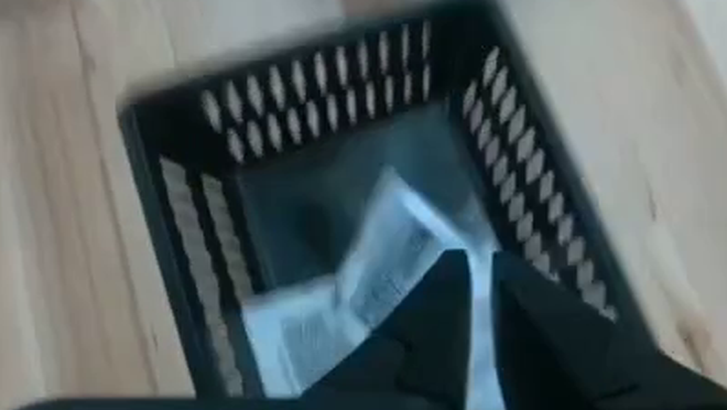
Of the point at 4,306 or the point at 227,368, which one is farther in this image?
the point at 4,306

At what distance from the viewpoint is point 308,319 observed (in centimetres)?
19.9

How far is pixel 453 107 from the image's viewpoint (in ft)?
0.696

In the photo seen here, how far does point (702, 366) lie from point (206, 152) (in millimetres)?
183

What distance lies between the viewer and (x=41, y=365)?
20.9 centimetres

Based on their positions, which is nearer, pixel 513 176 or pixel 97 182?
pixel 513 176

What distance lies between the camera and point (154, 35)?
229 millimetres

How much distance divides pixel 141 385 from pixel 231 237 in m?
0.057

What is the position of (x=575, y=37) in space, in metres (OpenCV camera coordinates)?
(0.083, -0.066, 0.223)

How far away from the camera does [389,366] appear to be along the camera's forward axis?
6.5cm

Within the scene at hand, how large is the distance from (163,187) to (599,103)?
0.156m

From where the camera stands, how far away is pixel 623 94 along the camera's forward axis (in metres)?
0.218

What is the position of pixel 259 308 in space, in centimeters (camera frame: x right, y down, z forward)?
(-3.3, 3.3, 20.0)

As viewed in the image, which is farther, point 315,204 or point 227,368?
point 315,204

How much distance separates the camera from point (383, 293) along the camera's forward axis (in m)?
0.194

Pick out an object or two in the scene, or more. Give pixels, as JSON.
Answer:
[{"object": "white packet", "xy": [385, 253]}]

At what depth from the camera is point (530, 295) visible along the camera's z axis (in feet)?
0.276

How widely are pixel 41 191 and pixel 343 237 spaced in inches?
4.24
